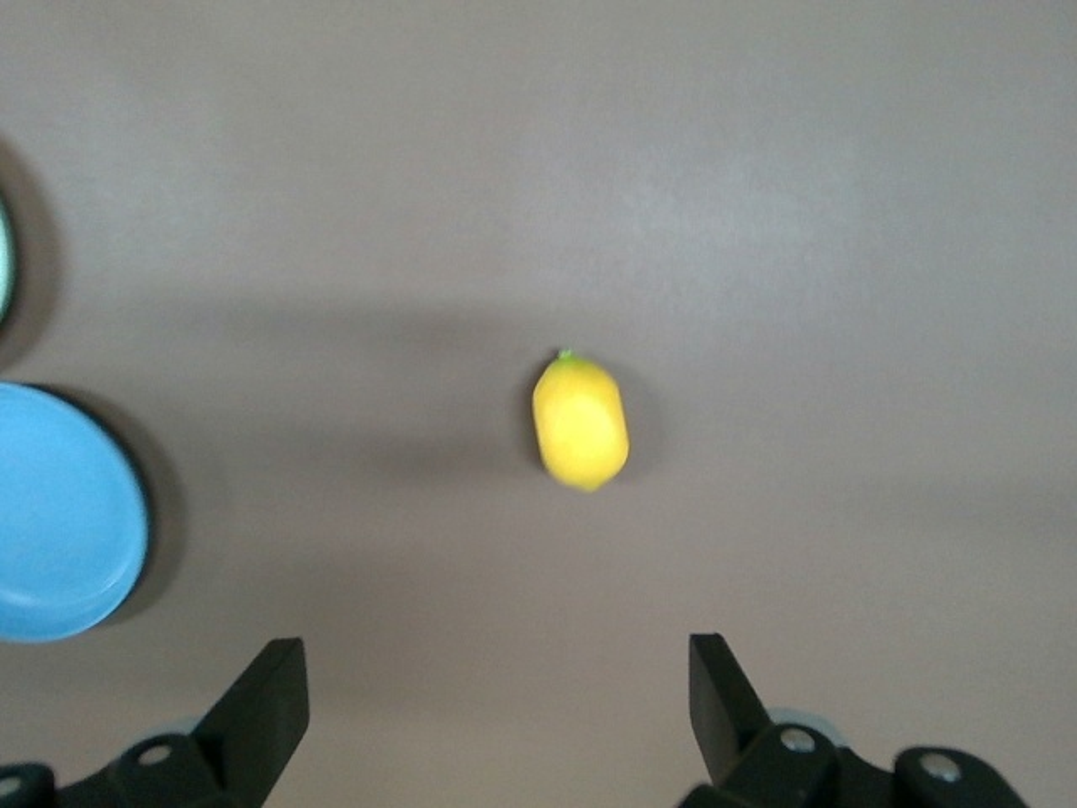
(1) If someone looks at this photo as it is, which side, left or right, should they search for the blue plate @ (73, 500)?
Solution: Left.
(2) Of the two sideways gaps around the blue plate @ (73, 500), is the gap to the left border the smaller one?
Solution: Yes.
